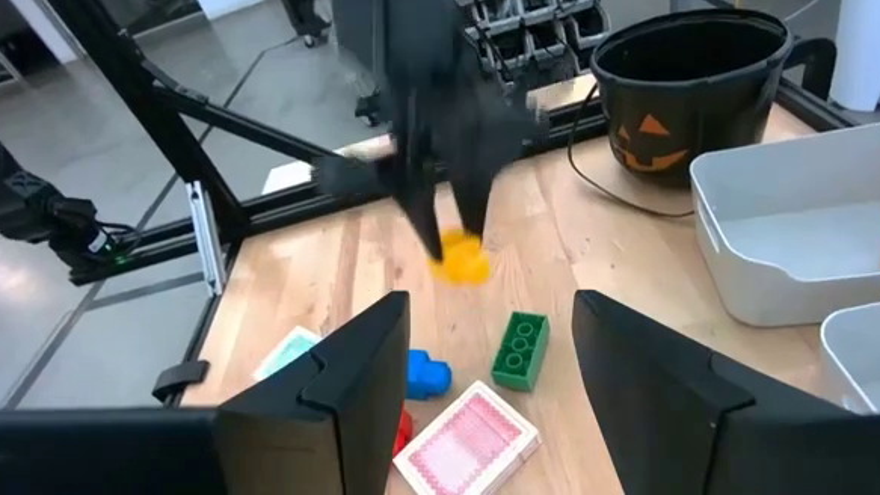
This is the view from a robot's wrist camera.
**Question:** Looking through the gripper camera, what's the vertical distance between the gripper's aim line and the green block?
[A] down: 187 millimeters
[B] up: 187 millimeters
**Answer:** [A] down: 187 millimeters

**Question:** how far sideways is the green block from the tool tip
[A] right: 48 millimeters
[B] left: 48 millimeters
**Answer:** [A] right: 48 millimeters

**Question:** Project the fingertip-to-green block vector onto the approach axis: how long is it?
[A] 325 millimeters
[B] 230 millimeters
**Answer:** [B] 230 millimeters

